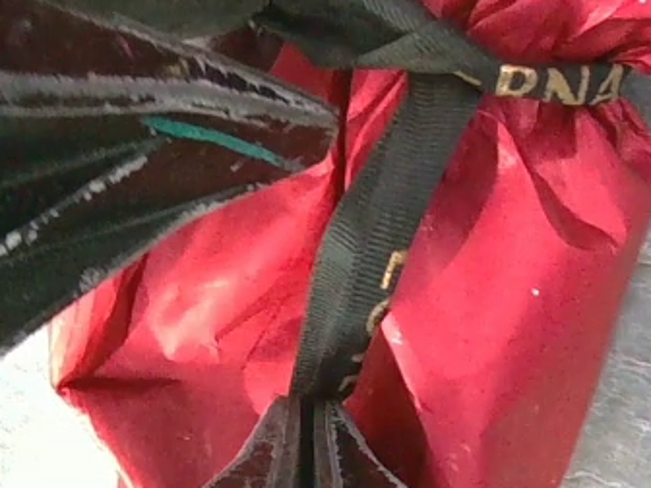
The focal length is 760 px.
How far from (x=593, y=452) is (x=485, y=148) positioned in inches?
3.12

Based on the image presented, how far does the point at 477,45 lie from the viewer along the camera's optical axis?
0.118 metres

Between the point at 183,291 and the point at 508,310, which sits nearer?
the point at 508,310

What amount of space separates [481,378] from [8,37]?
83 millimetres

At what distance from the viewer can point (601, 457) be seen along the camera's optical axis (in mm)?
162

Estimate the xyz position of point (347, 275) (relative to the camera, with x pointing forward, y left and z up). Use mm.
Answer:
(119, -3, -5)

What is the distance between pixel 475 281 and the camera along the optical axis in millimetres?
122

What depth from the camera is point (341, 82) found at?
0.487ft

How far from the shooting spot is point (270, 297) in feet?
0.549

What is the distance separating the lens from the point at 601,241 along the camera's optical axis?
12.5 cm

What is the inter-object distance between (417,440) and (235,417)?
2.27 inches

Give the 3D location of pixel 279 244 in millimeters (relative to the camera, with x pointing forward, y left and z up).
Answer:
(162, 10, 0)

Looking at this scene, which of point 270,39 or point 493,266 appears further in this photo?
point 270,39

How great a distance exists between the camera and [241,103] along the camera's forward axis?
0.105 metres

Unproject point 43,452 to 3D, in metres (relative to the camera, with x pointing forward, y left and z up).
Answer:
(0.297, 0.114, -0.084)

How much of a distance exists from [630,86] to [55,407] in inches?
9.21

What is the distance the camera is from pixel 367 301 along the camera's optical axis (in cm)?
12.1

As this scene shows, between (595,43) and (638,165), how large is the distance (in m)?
0.026

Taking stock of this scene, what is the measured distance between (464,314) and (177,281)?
74 millimetres

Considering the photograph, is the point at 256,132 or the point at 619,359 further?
the point at 619,359

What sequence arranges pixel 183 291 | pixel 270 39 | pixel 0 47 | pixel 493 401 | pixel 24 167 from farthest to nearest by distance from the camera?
pixel 183 291 → pixel 270 39 → pixel 493 401 → pixel 24 167 → pixel 0 47

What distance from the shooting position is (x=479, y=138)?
12.5 cm

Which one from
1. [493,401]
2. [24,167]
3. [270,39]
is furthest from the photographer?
[270,39]
